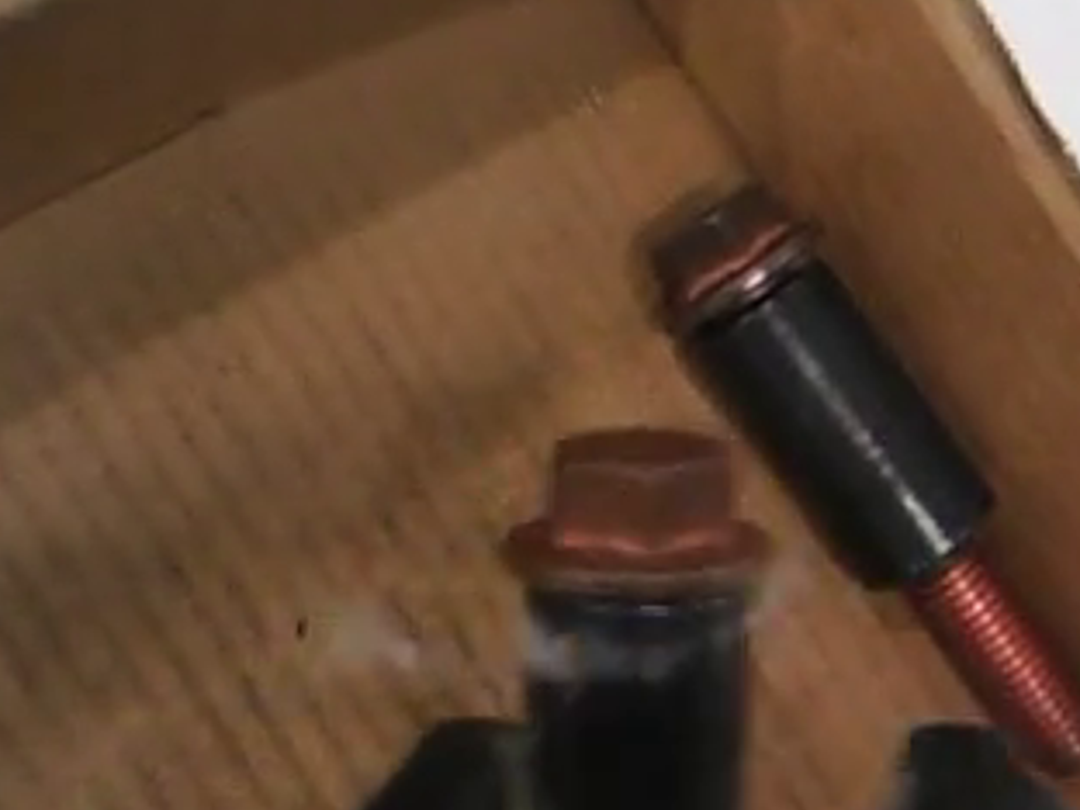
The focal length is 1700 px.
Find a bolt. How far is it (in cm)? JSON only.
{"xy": [770, 327], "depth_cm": 17.9}
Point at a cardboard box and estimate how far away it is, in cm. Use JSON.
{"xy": [88, 351], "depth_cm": 17.2}
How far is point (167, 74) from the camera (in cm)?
16.3
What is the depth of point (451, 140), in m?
0.19
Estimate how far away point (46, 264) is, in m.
0.17
